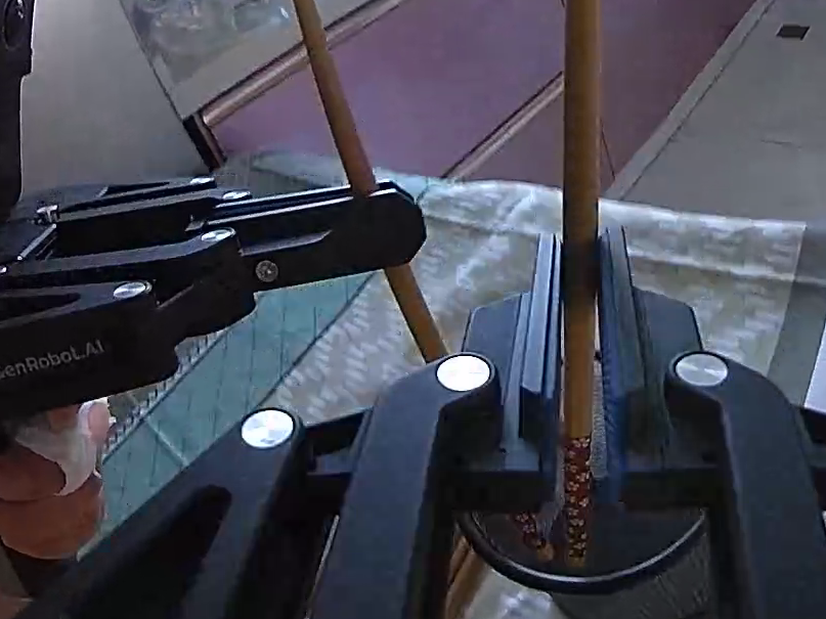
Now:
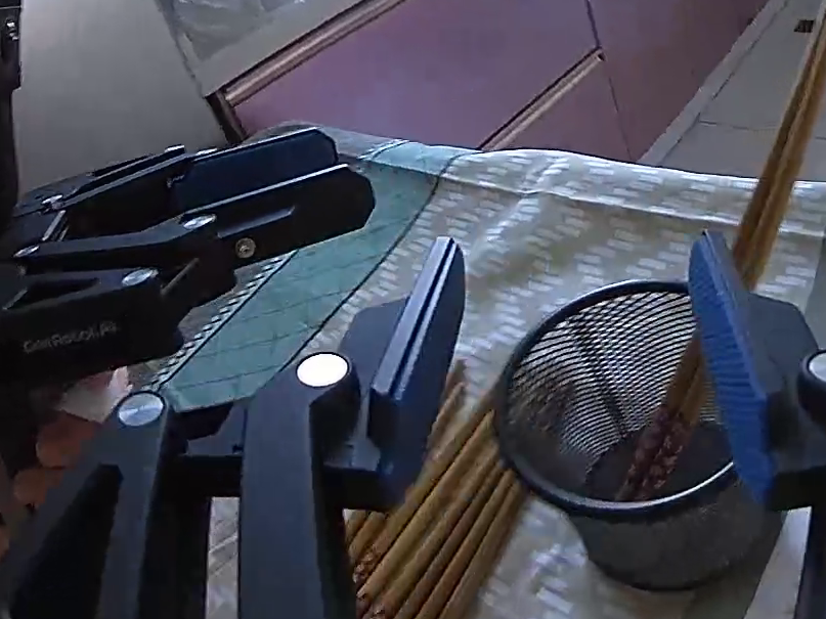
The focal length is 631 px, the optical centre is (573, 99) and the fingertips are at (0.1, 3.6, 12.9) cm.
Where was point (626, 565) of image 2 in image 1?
[588, 611]
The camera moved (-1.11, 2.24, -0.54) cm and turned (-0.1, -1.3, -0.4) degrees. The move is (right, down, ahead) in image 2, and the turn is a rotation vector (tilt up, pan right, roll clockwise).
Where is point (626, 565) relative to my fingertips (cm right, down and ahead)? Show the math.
Match in image 1: (588, 611)
Lens distortion: too large to triangulate
Depth ≈ 18.1 cm
Right of the camera ≈ 1.9 cm
Down from the camera ≈ 16.8 cm
From the fingertips = (right, down, depth) - fingertips = (1.9, 16.8, 18.1) - (0.1, 3.6, 12.9) = (1.8, 13.2, 5.2) cm
Between the fingers? no
